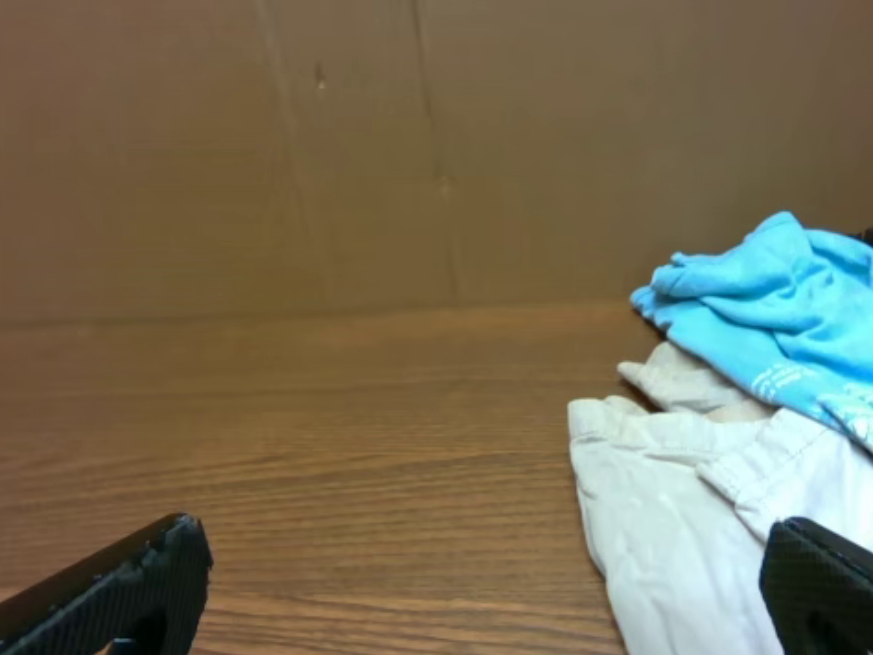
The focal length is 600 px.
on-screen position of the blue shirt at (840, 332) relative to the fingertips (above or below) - above
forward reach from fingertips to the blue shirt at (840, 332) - 27.6cm
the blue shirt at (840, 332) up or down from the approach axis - down
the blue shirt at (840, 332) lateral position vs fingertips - 22.7cm right
